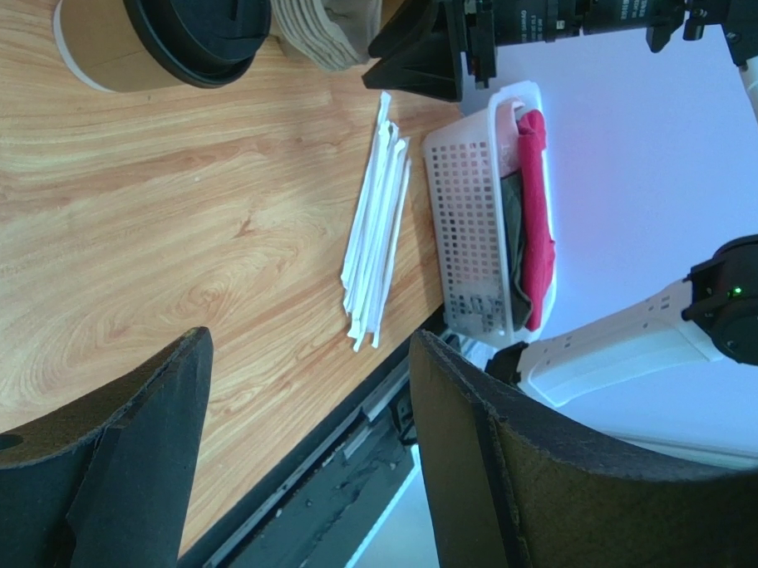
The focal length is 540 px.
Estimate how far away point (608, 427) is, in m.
0.903
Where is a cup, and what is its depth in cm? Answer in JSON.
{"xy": [159, 29], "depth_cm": 25.6}
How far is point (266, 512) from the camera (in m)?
0.461
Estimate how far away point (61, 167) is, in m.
0.313
